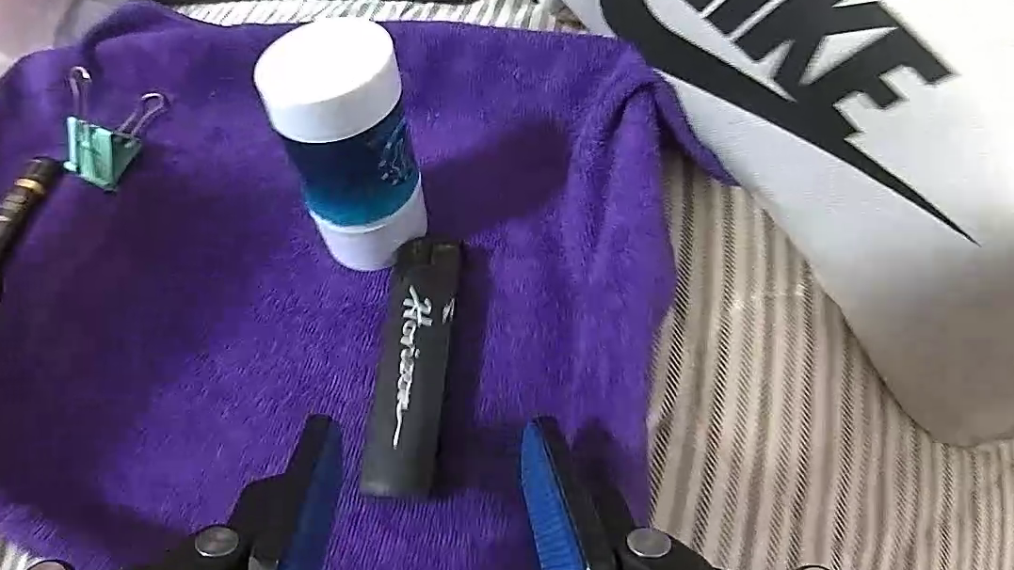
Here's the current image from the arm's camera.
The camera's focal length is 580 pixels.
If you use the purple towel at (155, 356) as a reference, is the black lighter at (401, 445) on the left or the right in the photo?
right
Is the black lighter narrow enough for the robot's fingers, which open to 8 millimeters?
No
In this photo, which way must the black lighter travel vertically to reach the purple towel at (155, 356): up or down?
up
